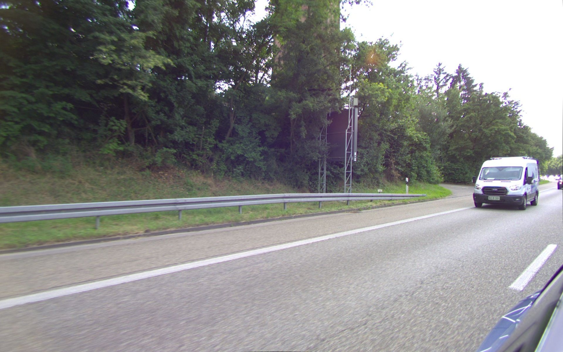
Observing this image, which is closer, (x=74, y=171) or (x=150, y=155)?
(x=74, y=171)

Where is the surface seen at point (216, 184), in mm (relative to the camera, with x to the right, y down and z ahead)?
(-2745, 508, 12965)

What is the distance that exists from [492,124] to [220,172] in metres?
38.1

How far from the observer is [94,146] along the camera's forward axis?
11.5m

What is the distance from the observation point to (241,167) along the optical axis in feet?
47.6

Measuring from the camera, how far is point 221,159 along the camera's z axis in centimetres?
1406

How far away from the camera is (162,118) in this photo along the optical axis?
40.3 ft

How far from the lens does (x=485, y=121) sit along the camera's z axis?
38430 mm

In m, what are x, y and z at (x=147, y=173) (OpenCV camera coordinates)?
(-5.05, 0.03, 11.29)

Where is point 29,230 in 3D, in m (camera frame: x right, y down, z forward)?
(-5.38, 1.20, 6.31)

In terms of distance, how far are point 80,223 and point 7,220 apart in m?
1.45

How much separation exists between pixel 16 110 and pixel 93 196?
132 inches

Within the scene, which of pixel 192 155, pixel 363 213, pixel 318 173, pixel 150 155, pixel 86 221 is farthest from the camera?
pixel 318 173

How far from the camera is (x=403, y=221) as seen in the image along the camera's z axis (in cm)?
937

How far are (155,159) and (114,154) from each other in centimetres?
177

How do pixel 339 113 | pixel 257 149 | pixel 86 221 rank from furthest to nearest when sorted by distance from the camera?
pixel 339 113
pixel 257 149
pixel 86 221

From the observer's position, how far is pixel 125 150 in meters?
11.8

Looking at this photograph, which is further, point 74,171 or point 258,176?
point 258,176

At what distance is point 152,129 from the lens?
12.7 meters

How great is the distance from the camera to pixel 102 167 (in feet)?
35.6

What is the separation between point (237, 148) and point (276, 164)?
8.80 feet

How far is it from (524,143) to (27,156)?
55.1 meters

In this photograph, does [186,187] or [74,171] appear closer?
[74,171]
